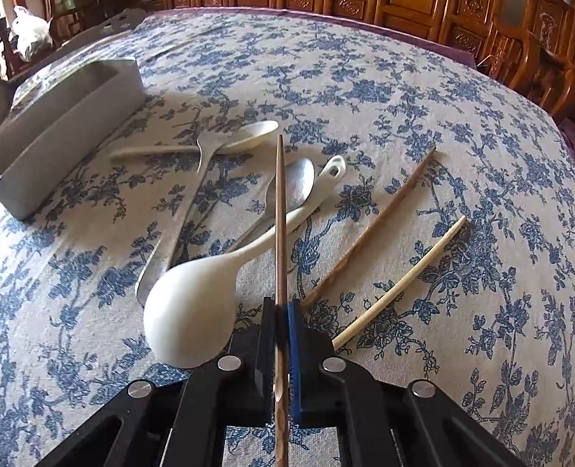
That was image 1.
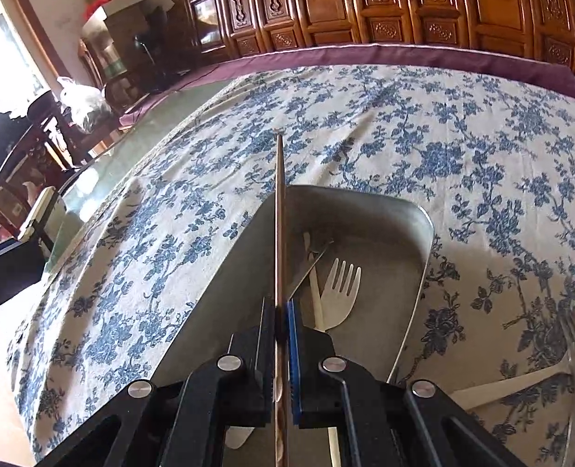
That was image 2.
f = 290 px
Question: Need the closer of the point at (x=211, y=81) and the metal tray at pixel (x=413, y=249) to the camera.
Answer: The metal tray at pixel (x=413, y=249).

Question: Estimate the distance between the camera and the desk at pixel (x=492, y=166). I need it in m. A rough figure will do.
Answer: About 0.23 m.

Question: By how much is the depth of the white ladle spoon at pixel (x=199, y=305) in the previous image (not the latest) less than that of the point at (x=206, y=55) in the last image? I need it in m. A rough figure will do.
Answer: 1.25 m.

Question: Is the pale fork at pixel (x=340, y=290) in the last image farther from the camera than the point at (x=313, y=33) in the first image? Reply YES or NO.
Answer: NO.

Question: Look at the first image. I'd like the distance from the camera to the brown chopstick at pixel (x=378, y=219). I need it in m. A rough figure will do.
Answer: About 0.18 m.

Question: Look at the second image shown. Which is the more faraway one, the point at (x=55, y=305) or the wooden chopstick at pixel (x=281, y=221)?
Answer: The point at (x=55, y=305).

